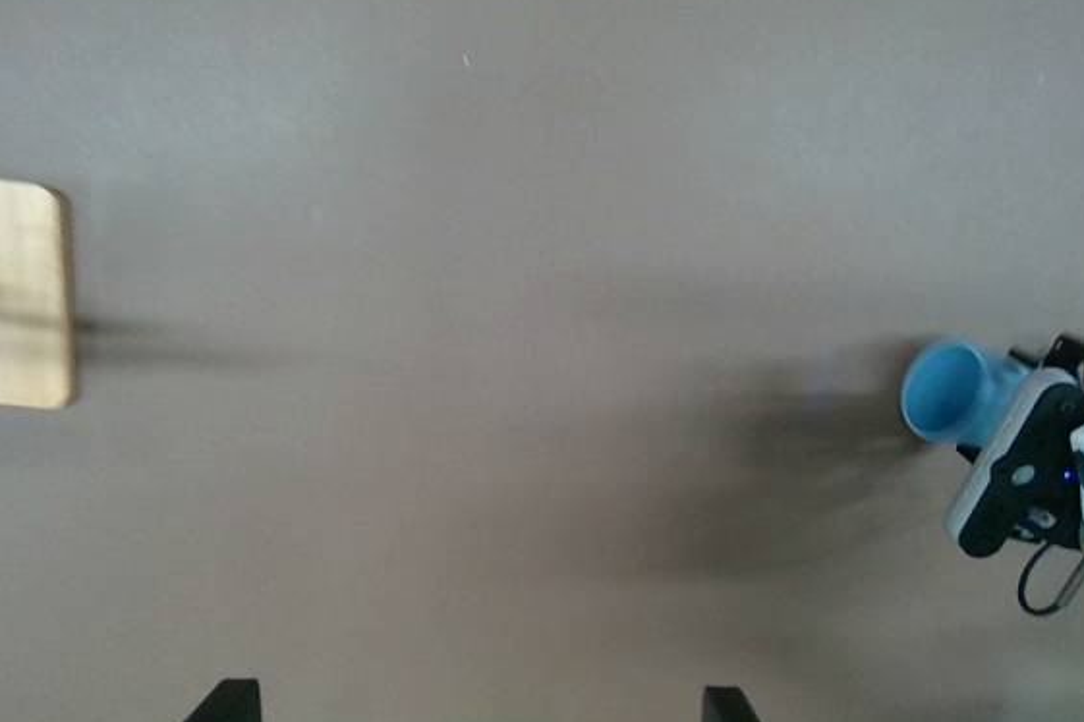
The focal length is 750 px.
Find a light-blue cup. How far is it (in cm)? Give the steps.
Location: (959, 387)
Endpoints: (933, 441), (980, 348)
Span in the image = sqrt((980 - 933)^2 + (441 - 348)^2) = 104 px
True span: about 8.0 cm
Depth = focal length * true span / span in the image = 750 * 8.0 / 104 = 57.7 cm
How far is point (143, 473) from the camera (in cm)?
58.8
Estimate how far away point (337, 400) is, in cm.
58.5
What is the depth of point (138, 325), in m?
0.55
